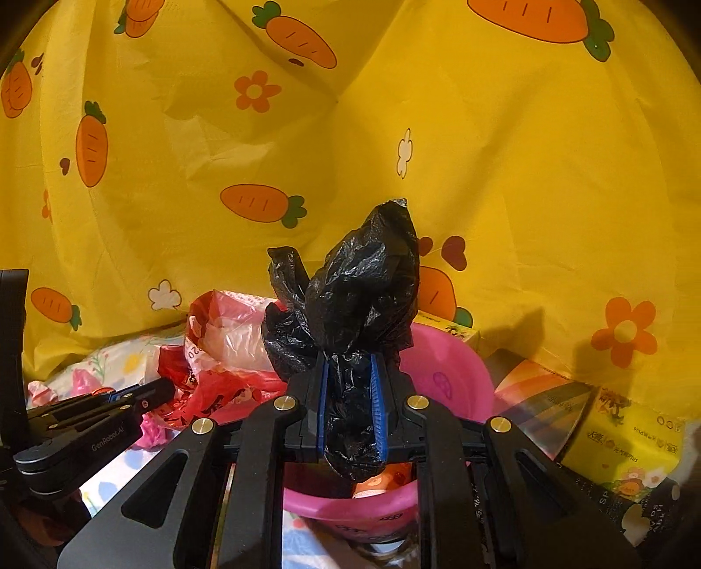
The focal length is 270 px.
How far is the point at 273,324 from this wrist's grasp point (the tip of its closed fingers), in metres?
0.043

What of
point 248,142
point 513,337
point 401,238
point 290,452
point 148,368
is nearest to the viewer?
point 290,452

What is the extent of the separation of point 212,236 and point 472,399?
498 millimetres

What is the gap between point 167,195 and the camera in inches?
15.89

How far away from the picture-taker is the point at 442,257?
1.204ft

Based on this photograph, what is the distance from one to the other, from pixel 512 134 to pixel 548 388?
0.279 meters

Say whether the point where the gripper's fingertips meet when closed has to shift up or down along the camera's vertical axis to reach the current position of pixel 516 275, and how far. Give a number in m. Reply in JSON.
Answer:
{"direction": "up", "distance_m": 0.051}

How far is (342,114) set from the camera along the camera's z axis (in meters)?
0.431

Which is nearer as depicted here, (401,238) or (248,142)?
(401,238)

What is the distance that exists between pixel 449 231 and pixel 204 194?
0.442 metres

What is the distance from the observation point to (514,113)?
0.635ft

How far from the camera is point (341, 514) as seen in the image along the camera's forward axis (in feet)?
0.370

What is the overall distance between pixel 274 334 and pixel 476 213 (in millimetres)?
278

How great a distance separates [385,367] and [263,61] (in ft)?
1.653

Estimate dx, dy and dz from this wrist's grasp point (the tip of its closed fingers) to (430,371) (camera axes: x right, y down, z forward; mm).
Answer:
(92, 58, 155)

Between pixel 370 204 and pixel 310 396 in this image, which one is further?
pixel 370 204

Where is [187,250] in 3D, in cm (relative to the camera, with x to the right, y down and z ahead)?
(-29.8, -6.7, 43.5)

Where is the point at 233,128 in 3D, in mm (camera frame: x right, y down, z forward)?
(-213, -295, 407)

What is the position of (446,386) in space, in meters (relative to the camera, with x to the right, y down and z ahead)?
(0.105, 0.106, 0.261)

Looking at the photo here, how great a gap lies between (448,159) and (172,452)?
0.346 m

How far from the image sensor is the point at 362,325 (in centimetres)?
10.5

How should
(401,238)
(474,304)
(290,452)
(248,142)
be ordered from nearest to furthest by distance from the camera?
(290,452) < (401,238) < (474,304) < (248,142)

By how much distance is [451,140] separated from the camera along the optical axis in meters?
0.268

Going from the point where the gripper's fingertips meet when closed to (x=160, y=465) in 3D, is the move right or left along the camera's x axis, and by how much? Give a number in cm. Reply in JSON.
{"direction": "left", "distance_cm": 5.0}

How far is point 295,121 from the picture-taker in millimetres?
430

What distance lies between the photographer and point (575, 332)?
0.710 feet

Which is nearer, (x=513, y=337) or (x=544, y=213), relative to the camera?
(x=544, y=213)
